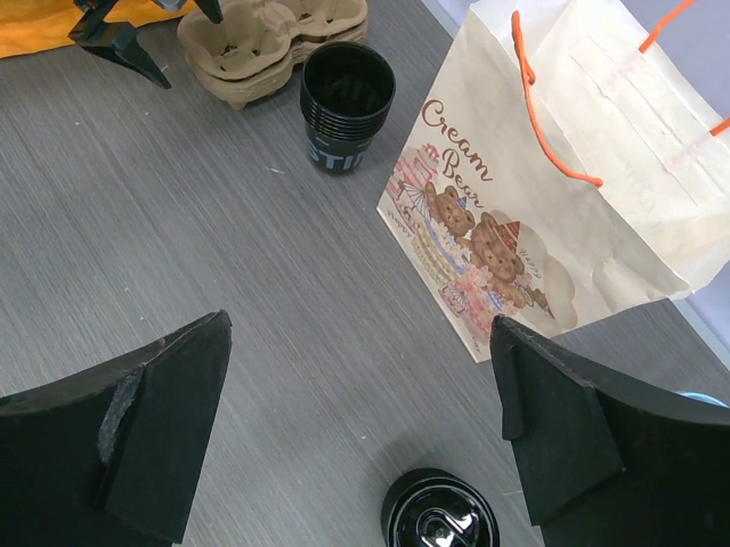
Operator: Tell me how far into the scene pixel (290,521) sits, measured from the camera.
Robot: ~0.409m
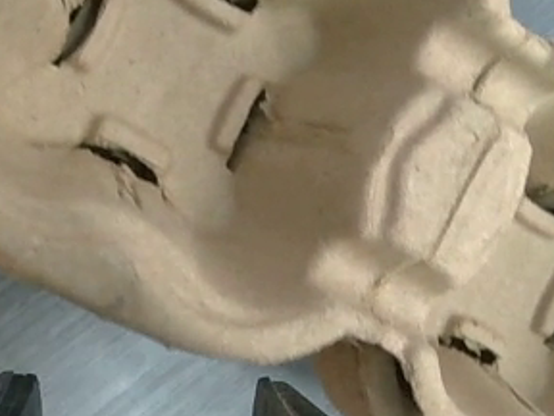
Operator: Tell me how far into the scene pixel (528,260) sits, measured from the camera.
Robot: ~0.220m
